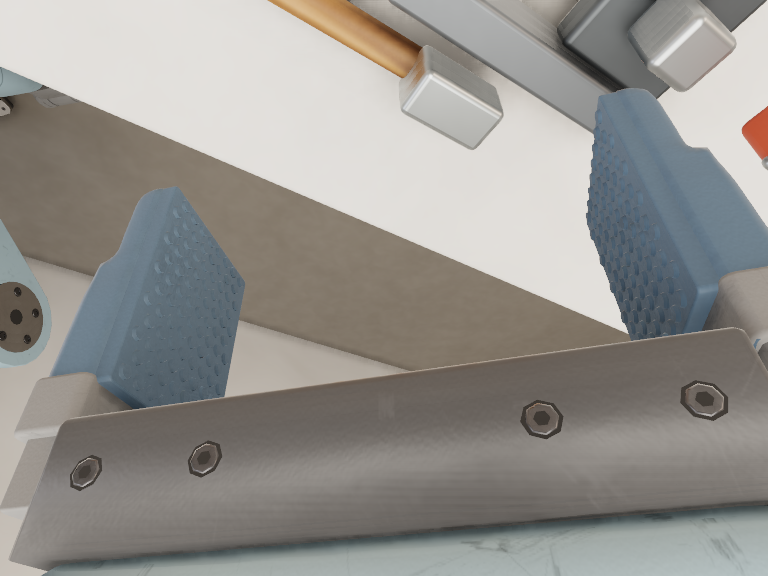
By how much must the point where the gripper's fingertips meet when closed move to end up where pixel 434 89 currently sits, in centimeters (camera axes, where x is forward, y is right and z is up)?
(20.2, 3.0, 10.5)

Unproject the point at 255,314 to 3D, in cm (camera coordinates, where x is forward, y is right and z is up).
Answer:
(188.2, -46.4, -9.6)

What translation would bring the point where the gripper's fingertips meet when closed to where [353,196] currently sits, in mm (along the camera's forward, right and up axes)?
(349, -30, 63)

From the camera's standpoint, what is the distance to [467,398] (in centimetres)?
6.5

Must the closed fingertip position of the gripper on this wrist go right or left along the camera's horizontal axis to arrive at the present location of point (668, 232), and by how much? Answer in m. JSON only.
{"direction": "right", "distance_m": 0.043}

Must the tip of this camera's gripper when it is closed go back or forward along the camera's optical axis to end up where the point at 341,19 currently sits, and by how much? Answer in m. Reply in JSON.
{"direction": "forward", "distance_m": 0.195}

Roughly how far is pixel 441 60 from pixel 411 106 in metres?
0.036

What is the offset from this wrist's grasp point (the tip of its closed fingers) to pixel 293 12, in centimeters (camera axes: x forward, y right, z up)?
(19.1, -5.8, 14.9)

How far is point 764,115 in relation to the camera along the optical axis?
311 mm

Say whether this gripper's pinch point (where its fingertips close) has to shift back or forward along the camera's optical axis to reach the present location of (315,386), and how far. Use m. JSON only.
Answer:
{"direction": "back", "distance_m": 0.058}

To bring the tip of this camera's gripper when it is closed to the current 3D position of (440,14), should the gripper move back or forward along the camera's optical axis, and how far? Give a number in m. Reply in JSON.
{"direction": "forward", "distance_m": 0.172}

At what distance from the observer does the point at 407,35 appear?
0.365 m

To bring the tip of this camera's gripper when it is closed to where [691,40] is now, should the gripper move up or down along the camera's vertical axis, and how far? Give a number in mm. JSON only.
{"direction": "up", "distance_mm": 116}

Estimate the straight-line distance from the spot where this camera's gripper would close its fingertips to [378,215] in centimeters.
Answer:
37.2

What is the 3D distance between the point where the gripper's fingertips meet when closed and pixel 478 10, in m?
0.226

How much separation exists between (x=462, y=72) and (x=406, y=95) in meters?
0.043

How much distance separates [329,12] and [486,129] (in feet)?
0.411

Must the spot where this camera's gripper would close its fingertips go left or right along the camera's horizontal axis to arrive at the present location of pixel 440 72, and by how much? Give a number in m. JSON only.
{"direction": "right", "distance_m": 0.034}

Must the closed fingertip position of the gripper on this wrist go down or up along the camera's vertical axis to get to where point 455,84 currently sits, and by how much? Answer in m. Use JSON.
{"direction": "up", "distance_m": 0.109}

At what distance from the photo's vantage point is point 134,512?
0.066m
